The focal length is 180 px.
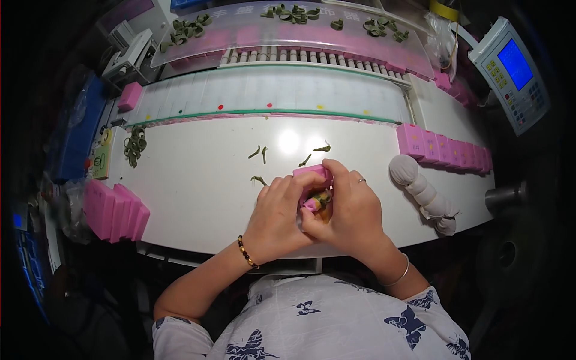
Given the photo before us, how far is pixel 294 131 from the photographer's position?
2.603ft

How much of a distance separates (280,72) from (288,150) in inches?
18.44

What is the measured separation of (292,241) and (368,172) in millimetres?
909

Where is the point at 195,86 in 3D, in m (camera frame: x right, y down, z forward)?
(-0.206, -0.206, 0.326)

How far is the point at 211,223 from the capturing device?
304 millimetres

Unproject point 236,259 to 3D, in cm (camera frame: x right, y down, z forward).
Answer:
(-7.1, 10.6, 22.2)

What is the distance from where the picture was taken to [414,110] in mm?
371

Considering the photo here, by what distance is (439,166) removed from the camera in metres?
0.330

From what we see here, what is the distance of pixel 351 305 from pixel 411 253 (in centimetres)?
99.5

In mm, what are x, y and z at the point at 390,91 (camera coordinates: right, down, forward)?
(234, -207, 345)

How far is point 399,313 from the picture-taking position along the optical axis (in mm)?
159

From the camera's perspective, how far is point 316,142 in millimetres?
836

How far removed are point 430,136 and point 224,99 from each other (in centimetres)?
44.7

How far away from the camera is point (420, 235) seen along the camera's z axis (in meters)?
0.844

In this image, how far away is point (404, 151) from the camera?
0.316 m

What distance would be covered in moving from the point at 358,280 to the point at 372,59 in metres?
0.543

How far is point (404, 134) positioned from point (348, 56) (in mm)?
229

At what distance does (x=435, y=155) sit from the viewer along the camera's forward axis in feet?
1.002
